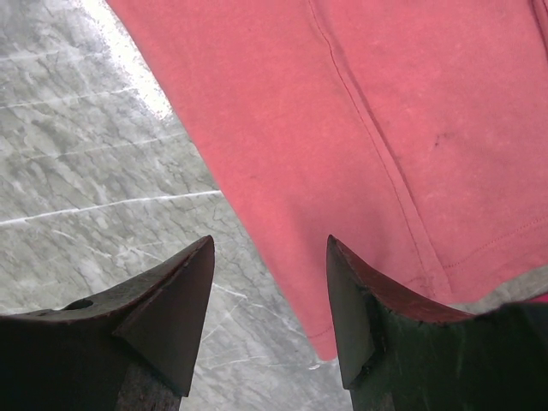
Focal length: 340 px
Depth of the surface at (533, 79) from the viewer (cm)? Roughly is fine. Approximately 20 cm
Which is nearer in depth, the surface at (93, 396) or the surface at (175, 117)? The surface at (93, 396)
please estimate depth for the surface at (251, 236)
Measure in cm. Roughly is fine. Approximately 24 cm
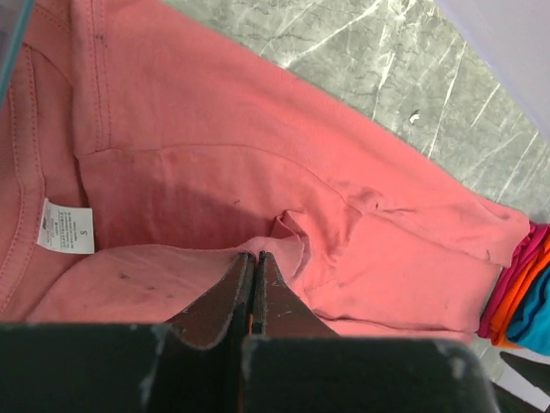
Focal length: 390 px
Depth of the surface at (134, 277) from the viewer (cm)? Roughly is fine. Approximately 21 cm
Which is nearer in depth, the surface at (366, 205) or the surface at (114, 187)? The surface at (114, 187)
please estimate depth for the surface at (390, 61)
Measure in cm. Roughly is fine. Approximately 32 cm
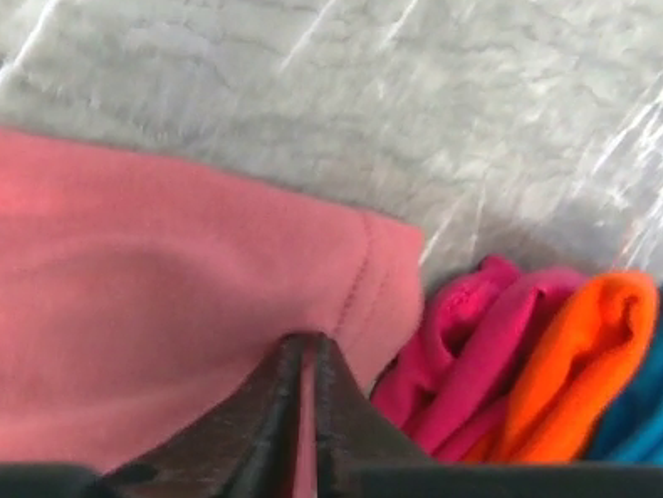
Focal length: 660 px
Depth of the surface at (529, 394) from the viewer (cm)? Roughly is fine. Approximately 16 cm
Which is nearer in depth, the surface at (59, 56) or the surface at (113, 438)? The surface at (59, 56)
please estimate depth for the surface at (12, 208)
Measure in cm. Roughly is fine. Approximately 11 cm
